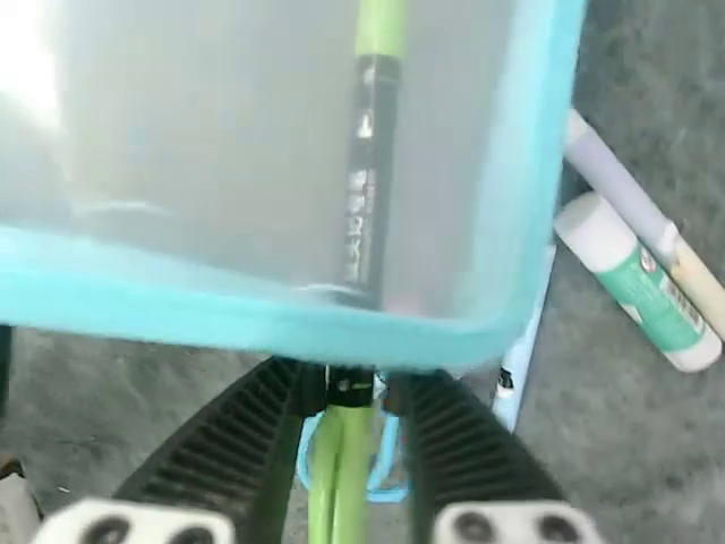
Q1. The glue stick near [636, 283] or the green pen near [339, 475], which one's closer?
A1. green pen

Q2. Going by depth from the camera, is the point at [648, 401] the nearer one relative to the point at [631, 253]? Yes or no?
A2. No.

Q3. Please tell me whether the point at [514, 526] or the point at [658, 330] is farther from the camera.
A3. point at [658, 330]

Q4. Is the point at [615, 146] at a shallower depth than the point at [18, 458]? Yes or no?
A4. Yes.

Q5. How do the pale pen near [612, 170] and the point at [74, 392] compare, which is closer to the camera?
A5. pale pen near [612, 170]

